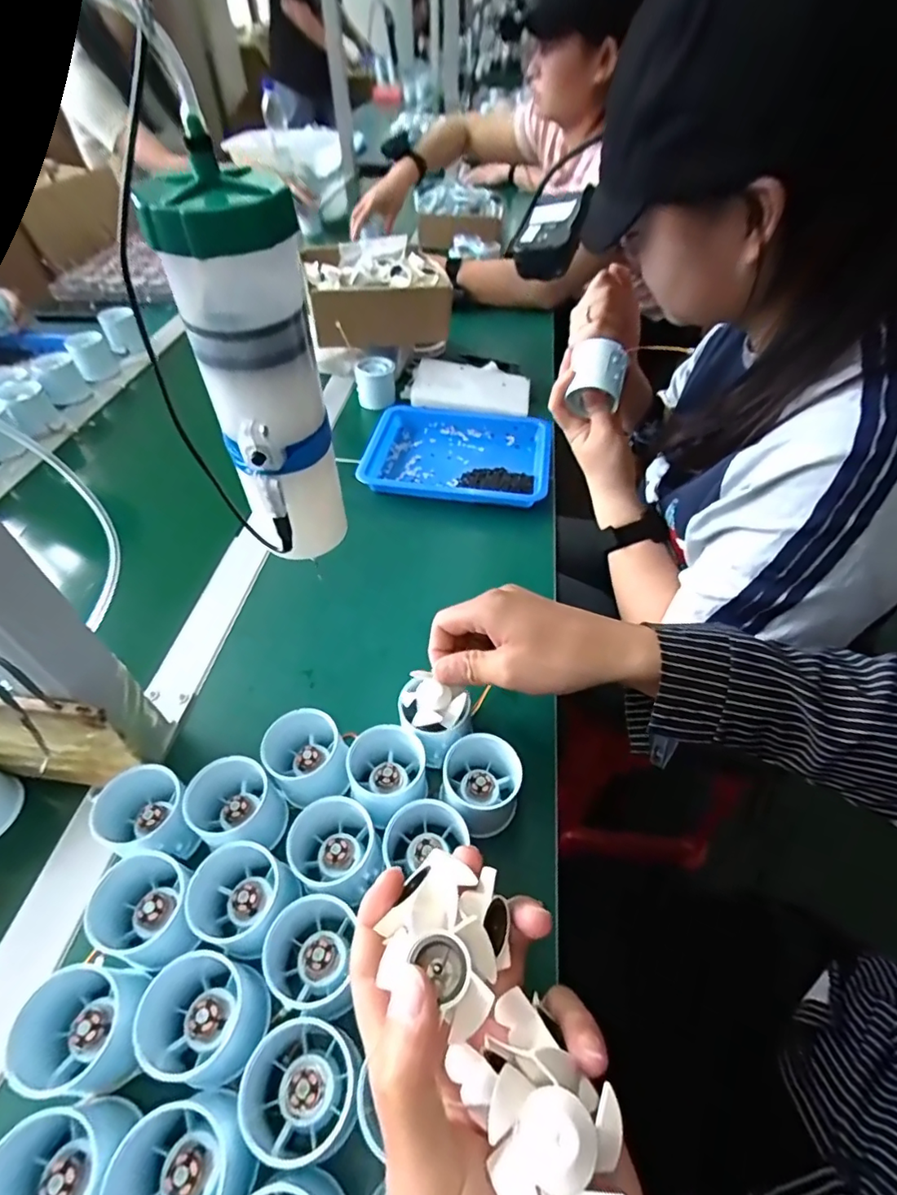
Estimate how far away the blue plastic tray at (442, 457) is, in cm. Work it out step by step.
Edges: (366, 446), (550, 466)
Physical size ≈ 22.8 cm
Size in the image = sqrt((550 - 366)^2 + (466 - 446)^2) = 185 px
Focal length ≈ 530 px
Distance = focal length * physical size / size in the image = 530 * 22.8 / 185 = 65.3 cm
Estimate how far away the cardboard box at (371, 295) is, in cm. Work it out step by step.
Edges: (308, 294), (452, 294)
Physical size ≈ 21.0 cm
Size in the image = 452 - 308 = 144 px
Distance = focal length * physical size / size in the image = 530 * 21.0 / 144 = 77.3 cm
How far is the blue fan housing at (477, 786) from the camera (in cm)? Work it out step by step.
Edges: (482, 733), (482, 839)
Physical size ≈ 7.4 cm
Size in the image = 839 - 733 = 106 px
Distance = focal length * physical size / size in the image = 530 * 7.4 / 106 = 37.0 cm
